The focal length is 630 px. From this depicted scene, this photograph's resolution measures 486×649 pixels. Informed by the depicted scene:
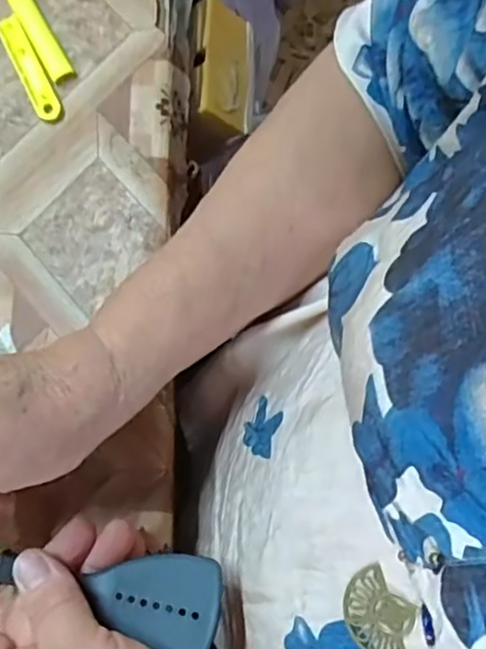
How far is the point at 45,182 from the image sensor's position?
1.216 ft

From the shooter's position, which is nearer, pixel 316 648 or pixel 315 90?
pixel 316 648

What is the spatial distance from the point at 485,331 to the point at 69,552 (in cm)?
20.7

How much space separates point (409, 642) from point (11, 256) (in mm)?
280

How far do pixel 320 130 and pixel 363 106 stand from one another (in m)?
0.022

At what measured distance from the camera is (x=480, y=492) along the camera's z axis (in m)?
0.171

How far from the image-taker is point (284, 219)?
30.0cm

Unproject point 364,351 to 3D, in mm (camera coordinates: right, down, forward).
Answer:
(38, 9, 203)

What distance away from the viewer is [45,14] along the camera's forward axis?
1.326 feet

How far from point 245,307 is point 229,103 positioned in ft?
0.616

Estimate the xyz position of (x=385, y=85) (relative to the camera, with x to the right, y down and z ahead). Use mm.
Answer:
(61, -103, 296)

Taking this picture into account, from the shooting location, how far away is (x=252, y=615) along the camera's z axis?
27.2cm

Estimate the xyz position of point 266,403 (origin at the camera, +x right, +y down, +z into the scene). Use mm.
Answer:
(11, 40, 312)

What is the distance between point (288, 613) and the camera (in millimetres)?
254

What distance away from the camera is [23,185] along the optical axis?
14.53 inches

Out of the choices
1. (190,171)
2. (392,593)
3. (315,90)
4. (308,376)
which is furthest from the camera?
(190,171)

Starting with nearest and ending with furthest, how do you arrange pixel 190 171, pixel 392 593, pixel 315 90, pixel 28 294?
1. pixel 392 593
2. pixel 315 90
3. pixel 28 294
4. pixel 190 171

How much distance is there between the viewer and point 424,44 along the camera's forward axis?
0.268m

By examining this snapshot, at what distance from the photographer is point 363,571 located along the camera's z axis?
0.785 ft

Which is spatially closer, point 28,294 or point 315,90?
point 315,90

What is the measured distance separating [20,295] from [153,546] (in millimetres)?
157

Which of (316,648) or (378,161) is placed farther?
(378,161)

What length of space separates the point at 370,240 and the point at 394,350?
0.177 ft
